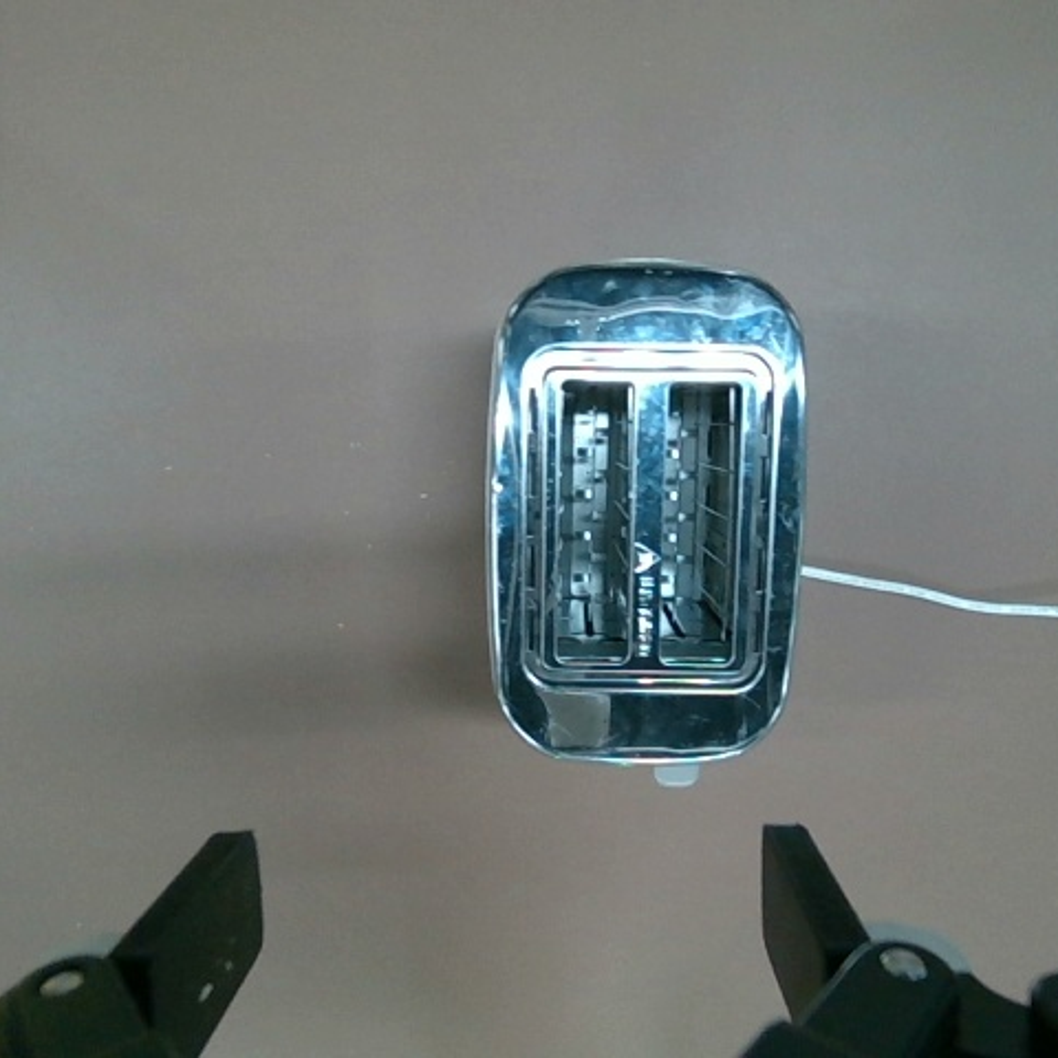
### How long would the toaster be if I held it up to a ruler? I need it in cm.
24.6

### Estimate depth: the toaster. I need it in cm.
41.5

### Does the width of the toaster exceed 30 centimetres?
no

